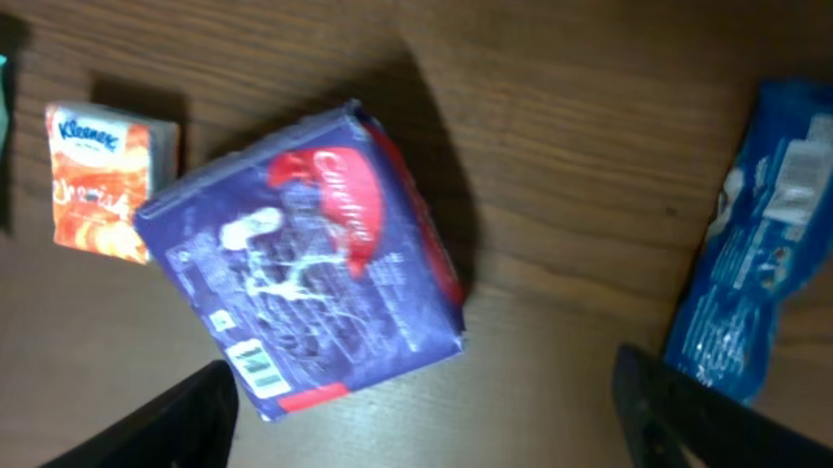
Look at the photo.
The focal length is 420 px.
**Sweeping your gaze from the left side of the picture, which of the blue packet @ 768,234 or the purple pack would you notice earlier?**
The purple pack

**To help someone find the purple pack, should I tell them to look right of the blue packet @ 768,234 in the image?**
No

